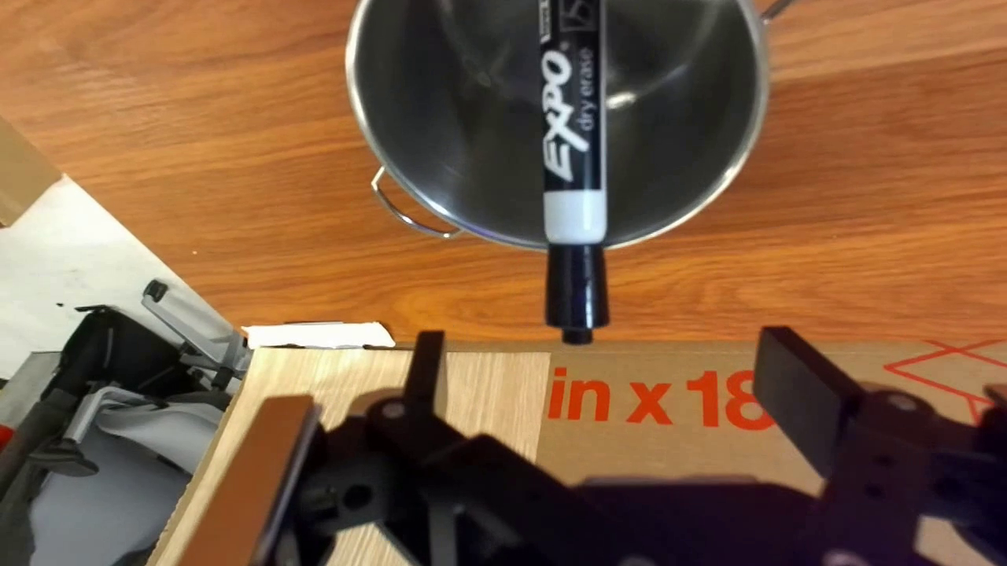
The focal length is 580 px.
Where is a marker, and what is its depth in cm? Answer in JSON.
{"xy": [568, 85], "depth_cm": 13.9}
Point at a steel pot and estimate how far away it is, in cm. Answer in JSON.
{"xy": [442, 53], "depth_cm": 18.3}
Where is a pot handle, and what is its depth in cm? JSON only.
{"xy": [425, 229], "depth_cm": 27.4}
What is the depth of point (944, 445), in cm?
10.2
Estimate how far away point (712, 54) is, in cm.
15.9
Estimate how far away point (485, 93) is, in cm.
19.6
